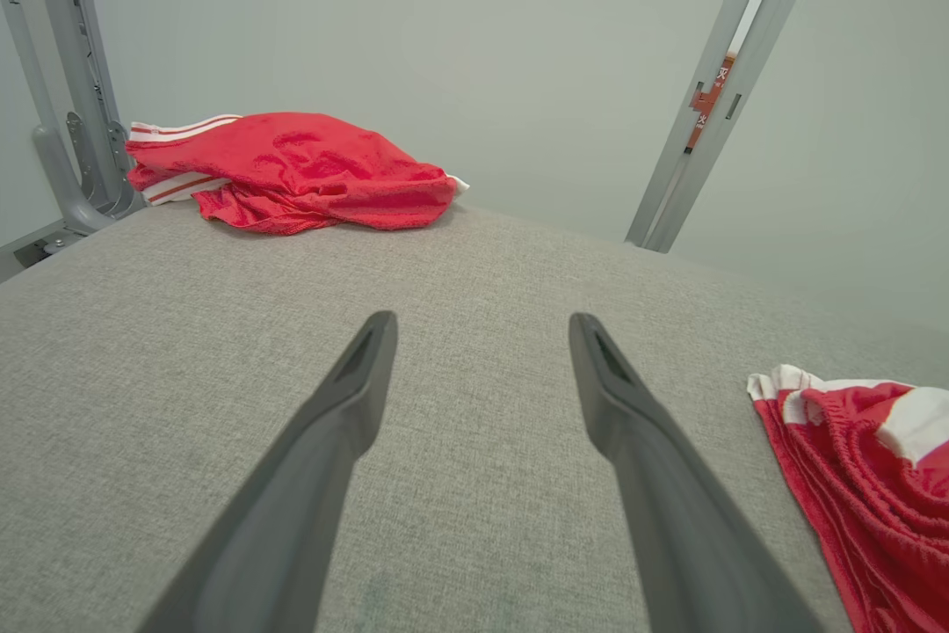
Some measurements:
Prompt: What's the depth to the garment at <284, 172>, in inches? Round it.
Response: Estimated at 14in.

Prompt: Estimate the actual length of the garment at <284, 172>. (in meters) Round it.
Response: 0.27m.

